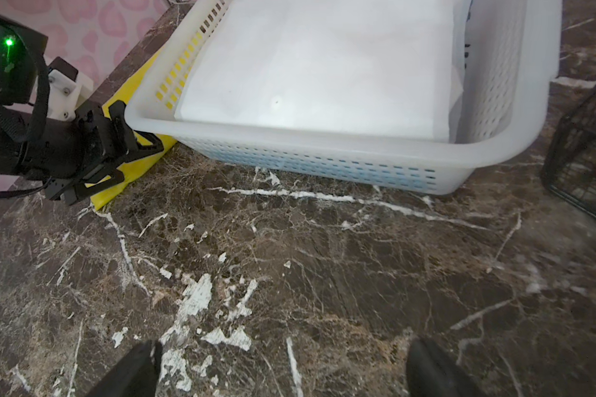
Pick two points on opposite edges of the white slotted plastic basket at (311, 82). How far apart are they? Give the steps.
Actual size ≈ 34.1 cm
Edge pixels: (129, 124), (560, 27)
Size in pixels = √((560 - 129)² + (124 - 27)²) = 442 px
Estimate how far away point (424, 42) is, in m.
0.258
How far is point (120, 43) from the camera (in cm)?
70.4
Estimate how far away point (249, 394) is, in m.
0.253
